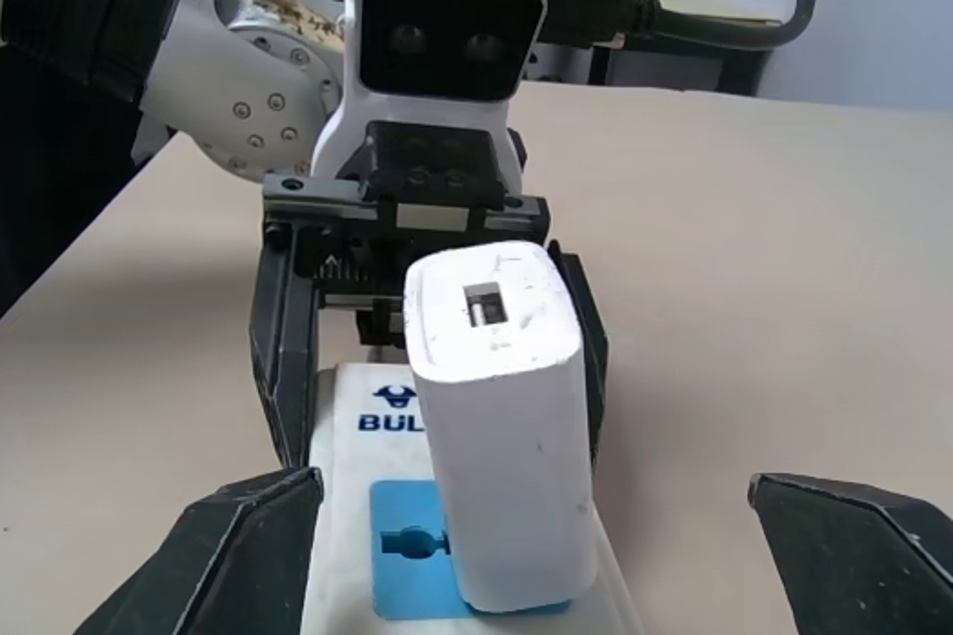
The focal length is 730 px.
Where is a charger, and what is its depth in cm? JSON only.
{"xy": [499, 423], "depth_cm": 10.0}
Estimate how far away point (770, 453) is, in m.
0.23
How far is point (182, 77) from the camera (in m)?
0.23
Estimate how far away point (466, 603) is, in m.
0.12
